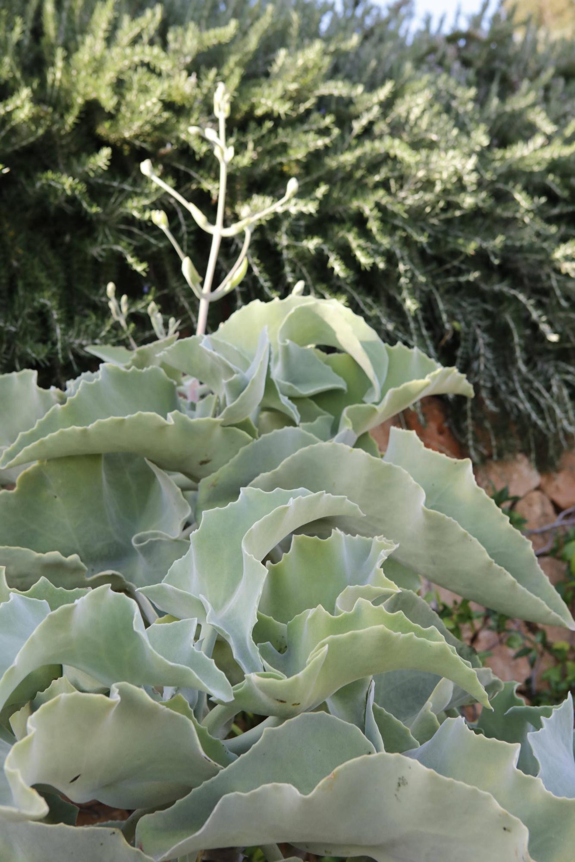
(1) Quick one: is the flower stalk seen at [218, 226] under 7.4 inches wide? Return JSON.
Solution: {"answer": true}
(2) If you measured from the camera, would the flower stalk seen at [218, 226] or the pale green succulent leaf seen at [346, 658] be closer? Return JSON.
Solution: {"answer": "pale green succulent leaf"}
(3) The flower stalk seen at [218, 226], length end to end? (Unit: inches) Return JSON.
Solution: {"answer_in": 9.5}
